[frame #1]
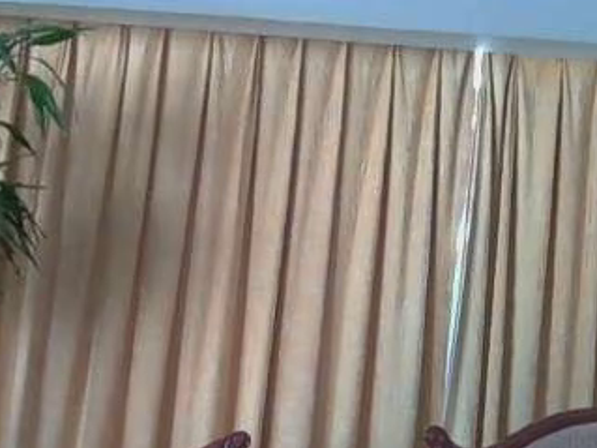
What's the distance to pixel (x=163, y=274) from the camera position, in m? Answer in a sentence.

In this image, the depth of pixel (x=163, y=274) is roughly 2.68 m.

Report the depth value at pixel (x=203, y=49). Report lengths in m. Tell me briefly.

Pixel (x=203, y=49) lies at roughly 2.86 m from the camera.

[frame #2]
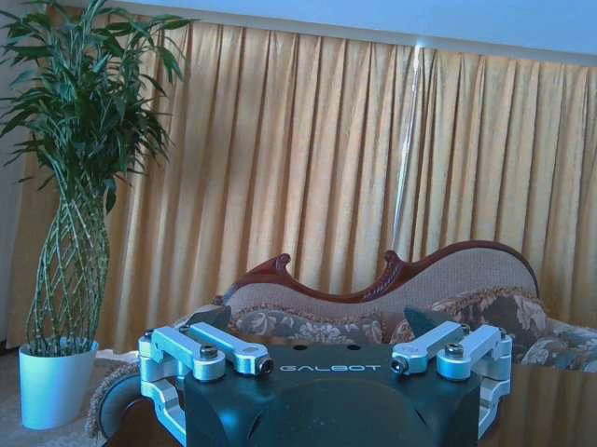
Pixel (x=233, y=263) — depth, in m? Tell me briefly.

The camera's distance to pixel (x=233, y=263) comes out to 2.45 m.

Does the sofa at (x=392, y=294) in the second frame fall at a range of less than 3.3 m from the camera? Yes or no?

yes

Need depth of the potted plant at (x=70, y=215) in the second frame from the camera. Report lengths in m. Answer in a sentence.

The depth of the potted plant at (x=70, y=215) in the second frame is 1.71 m.

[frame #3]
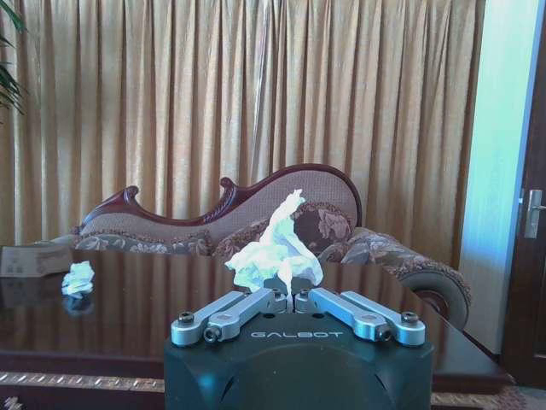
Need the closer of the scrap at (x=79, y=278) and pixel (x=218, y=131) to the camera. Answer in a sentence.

Comparing how far the scrap at (x=79, y=278) and pixel (x=218, y=131) are from the camera, the nearer is the scrap at (x=79, y=278).

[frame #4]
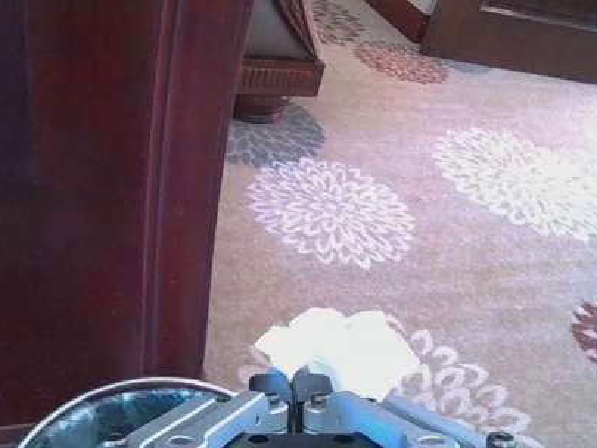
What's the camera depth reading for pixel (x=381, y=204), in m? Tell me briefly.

Measured from the camera, pixel (x=381, y=204) is 1.16 m away.

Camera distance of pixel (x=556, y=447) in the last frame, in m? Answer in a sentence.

The photo places pixel (x=556, y=447) in the last frame at a depth of 0.80 m.

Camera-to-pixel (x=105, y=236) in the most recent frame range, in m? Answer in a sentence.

The range from the camera to pixel (x=105, y=236) in the most recent frame is 0.49 m.

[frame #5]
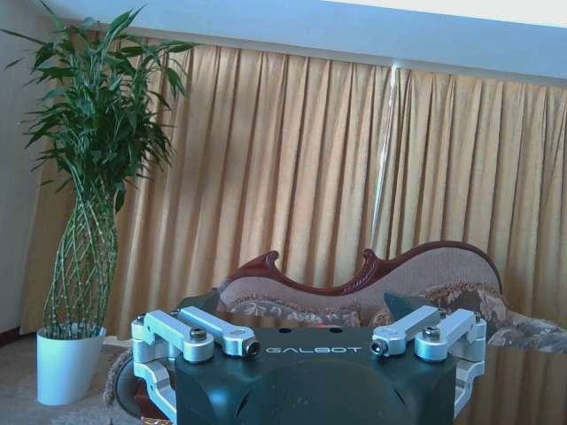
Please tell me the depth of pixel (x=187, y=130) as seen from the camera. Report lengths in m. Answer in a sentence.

Seen from the camera, pixel (x=187, y=130) lies at a depth of 2.59 m.

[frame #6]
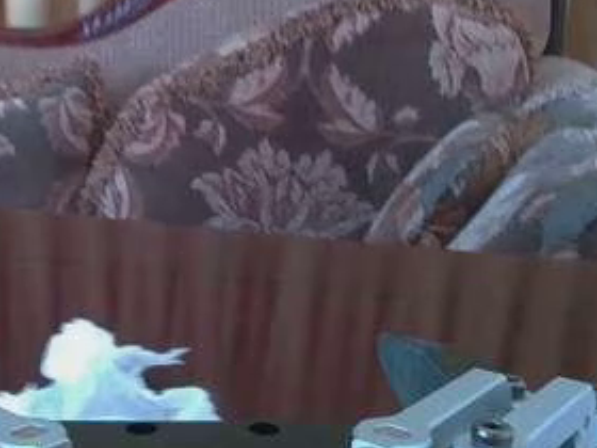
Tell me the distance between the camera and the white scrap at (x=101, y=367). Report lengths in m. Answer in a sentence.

By my estimate, the white scrap at (x=101, y=367) is 0.34 m from the camera.

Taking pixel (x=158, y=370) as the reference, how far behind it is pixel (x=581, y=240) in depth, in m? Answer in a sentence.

From the camera, pixel (x=581, y=240) is more distant than pixel (x=158, y=370) by 0.52 m.

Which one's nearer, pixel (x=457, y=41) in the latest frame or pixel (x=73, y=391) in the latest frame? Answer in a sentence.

Weighing pixel (x=457, y=41) in the latest frame against pixel (x=73, y=391) in the latest frame for camera distance, the nearer is pixel (x=73, y=391) in the latest frame.

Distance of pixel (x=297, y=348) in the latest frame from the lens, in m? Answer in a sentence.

The range from the camera to pixel (x=297, y=348) in the latest frame is 0.42 m.

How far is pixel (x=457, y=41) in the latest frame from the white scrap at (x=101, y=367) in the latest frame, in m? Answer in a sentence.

The straight-line distance between pixel (x=457, y=41) in the latest frame and the white scrap at (x=101, y=367) in the latest frame is 1.16 m.

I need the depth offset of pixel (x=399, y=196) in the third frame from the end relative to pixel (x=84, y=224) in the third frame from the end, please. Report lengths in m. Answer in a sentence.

Pixel (x=399, y=196) in the third frame from the end sits deeper in the scene than pixel (x=84, y=224) in the third frame from the end, by 0.72 m.

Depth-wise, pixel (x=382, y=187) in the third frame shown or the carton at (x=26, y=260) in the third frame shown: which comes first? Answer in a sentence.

Comparing pixel (x=382, y=187) in the third frame shown and the carton at (x=26, y=260) in the third frame shown, the smaller distance from the camera belongs to the carton at (x=26, y=260) in the third frame shown.

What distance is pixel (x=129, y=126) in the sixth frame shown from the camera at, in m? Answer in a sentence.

Looking through the camera, pixel (x=129, y=126) in the sixth frame shown is about 1.44 m away.

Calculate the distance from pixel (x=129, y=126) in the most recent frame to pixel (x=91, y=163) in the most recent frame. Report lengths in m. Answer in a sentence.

Taking depth into account, pixel (x=129, y=126) in the most recent frame and pixel (x=91, y=163) in the most recent frame are 0.12 m apart.

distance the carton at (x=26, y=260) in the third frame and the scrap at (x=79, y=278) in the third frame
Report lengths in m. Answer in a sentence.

Measured in 3D, the distance from the carton at (x=26, y=260) in the third frame to the scrap at (x=79, y=278) in the third frame is 0.14 m.

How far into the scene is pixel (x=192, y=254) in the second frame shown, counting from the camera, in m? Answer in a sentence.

Along the camera's viewing axis, pixel (x=192, y=254) in the second frame shown is 2.46 m out.

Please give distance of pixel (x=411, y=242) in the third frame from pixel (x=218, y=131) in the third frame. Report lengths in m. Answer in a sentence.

As the crow flies, pixel (x=411, y=242) in the third frame to pixel (x=218, y=131) in the third frame is 1.66 m.

